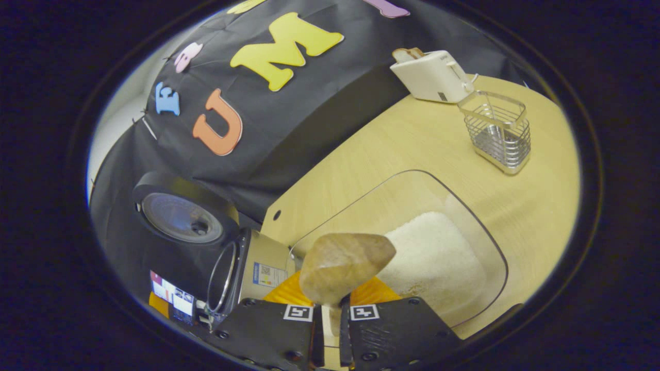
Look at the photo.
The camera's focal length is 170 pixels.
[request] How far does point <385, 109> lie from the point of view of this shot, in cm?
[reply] 52 centimeters
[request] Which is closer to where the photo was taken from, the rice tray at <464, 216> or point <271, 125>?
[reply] The rice tray at <464, 216>
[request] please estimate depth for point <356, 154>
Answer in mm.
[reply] 523 millimeters
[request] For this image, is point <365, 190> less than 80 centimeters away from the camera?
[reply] Yes
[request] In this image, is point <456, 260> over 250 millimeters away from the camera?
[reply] No
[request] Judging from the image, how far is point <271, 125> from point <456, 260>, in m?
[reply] 0.70 meters
